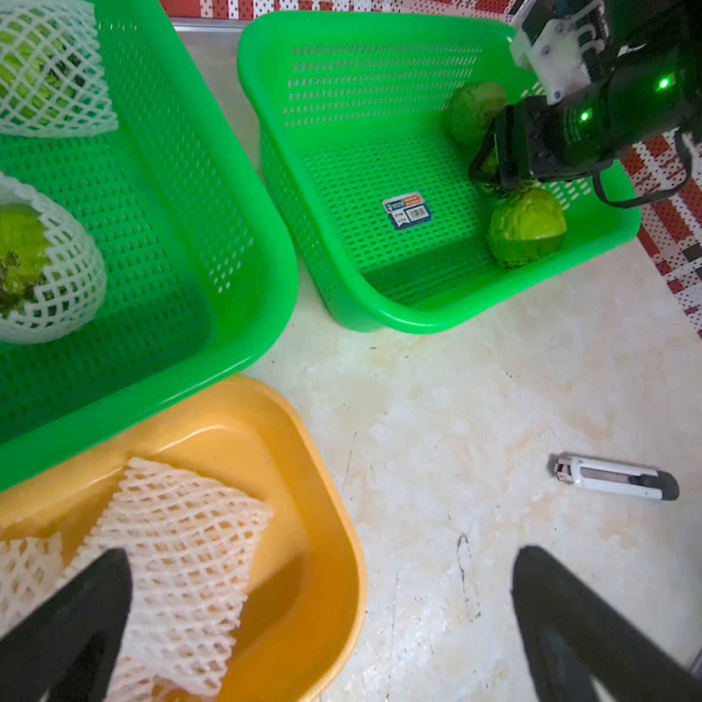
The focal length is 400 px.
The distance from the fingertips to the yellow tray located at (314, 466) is 14.2 cm.
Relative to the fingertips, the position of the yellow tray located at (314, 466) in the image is higher.
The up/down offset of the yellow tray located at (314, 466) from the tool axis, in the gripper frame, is 7.9 cm down.
